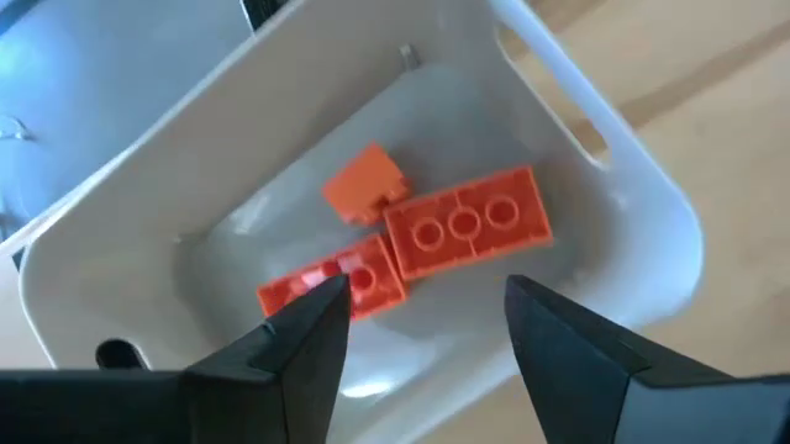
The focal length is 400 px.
Left or right: which lateral move takes the gripper toward the red block near (363, 260)?
Answer:
left
From the camera's perspective, does the hand sit right or left of the orange block near (457, 227)?
Answer:
left
Along the gripper's pointing axis, does a displacement of 42 mm bring the fingertips beyond the plane level with the red block near (363, 260)?
Answer:
no
